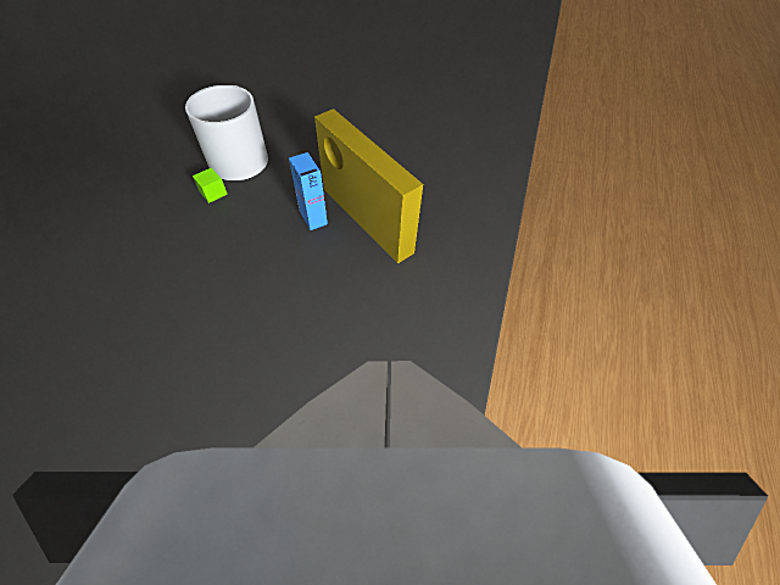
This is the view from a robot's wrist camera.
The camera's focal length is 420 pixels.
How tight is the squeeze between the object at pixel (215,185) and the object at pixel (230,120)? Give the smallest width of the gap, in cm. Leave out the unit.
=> 1.0
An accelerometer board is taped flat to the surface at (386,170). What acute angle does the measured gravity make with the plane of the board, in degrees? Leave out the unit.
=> 89
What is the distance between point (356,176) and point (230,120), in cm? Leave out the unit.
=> 17.6
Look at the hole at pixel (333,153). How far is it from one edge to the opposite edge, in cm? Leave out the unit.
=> 3.9
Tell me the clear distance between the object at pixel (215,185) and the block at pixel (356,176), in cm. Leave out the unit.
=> 12.8
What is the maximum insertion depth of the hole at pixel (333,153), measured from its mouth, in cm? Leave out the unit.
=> 0.9
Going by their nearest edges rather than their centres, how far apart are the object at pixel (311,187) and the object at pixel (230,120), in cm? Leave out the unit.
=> 9.7
